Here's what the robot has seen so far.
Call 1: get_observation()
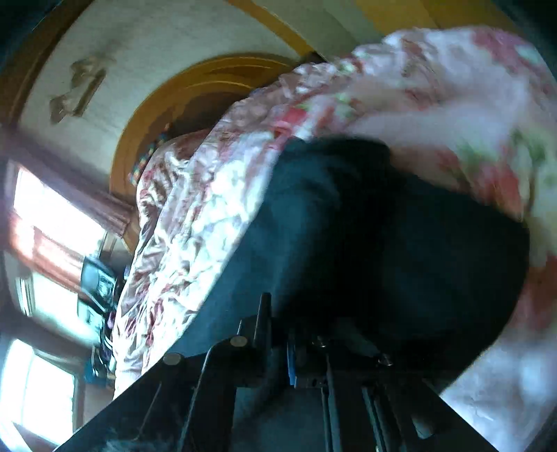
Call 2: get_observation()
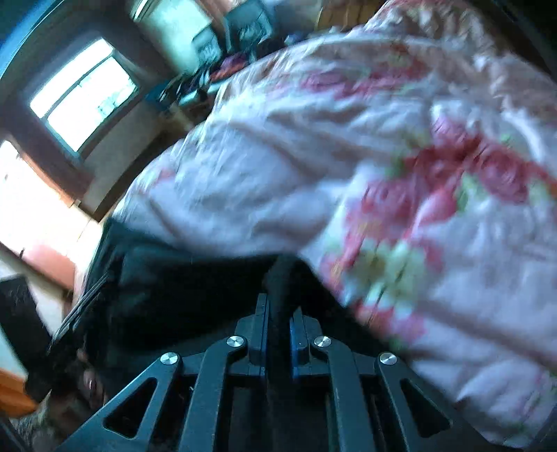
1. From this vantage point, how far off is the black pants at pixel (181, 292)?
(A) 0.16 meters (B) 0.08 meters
A
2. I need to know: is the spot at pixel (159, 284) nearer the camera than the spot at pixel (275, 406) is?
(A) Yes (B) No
B
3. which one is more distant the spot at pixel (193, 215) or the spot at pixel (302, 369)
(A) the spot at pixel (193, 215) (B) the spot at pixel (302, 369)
A
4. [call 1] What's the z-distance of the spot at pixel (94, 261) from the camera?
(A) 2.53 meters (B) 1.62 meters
B
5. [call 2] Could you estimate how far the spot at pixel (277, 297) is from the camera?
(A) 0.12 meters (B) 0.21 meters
A
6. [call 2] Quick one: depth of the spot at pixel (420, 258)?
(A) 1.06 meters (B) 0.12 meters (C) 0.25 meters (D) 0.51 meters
B
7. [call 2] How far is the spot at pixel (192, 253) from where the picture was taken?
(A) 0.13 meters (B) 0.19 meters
B
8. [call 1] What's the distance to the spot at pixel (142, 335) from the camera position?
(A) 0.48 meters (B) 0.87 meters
A
